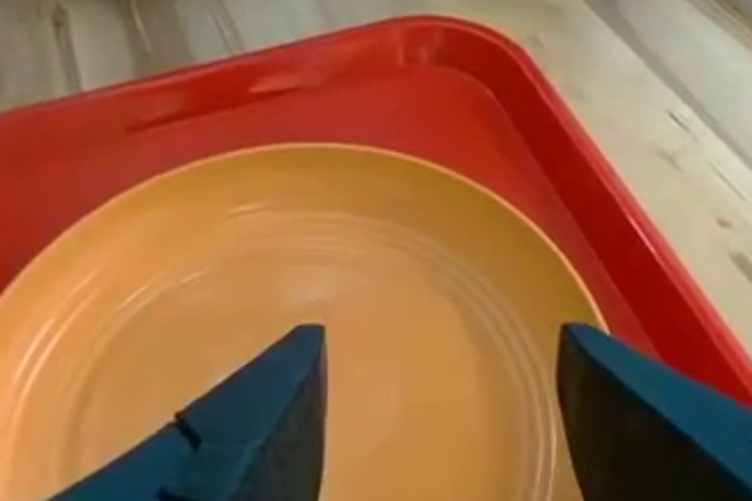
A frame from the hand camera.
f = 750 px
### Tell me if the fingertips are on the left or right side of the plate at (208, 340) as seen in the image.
right

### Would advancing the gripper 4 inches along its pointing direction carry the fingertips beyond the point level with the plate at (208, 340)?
no

